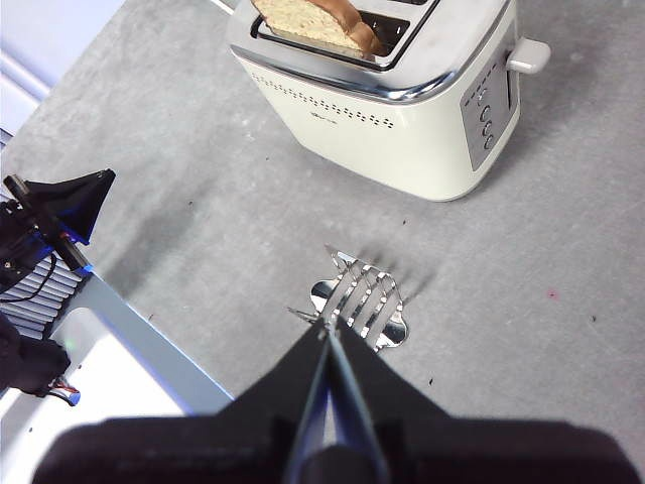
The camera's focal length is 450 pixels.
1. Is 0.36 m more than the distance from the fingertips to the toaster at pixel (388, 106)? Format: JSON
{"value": true}
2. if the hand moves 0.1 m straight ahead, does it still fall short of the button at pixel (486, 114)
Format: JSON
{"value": true}
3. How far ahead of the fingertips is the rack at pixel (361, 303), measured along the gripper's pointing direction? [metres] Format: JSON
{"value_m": 0.305}
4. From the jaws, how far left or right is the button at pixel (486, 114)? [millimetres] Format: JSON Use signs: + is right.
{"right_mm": 129}
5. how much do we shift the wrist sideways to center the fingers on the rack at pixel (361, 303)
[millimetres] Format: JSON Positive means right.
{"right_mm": 31}
